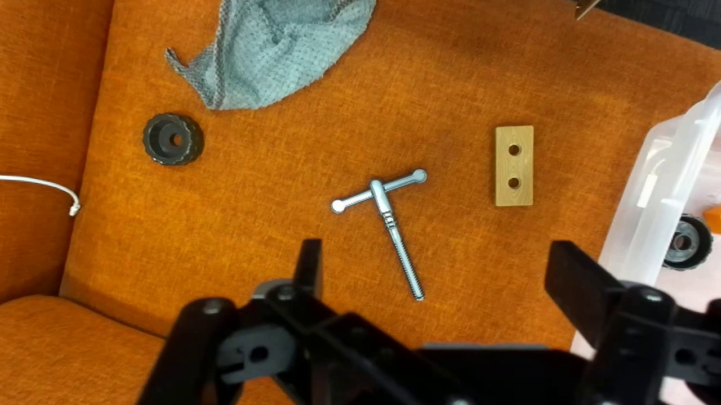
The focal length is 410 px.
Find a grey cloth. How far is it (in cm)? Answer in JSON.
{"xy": [281, 57], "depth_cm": 45.6}
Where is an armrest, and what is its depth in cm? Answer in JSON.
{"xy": [44, 84], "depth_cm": 47.3}
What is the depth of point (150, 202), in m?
0.519
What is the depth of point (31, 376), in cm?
40.3
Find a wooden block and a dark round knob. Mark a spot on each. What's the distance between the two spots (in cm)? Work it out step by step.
Wooden block: pixel (514, 166), depth ≈ 45.4 cm
Dark round knob: pixel (163, 137), depth ≈ 49.9 cm
Offset across the image ≈ 40.9 cm
Depth offset = 49.9 - 45.4 = 4.5 cm
Total distance = √(offset across the image² + depth offset²) = √(40.9² + 4.5²) = 41.1 cm
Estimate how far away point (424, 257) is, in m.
0.490
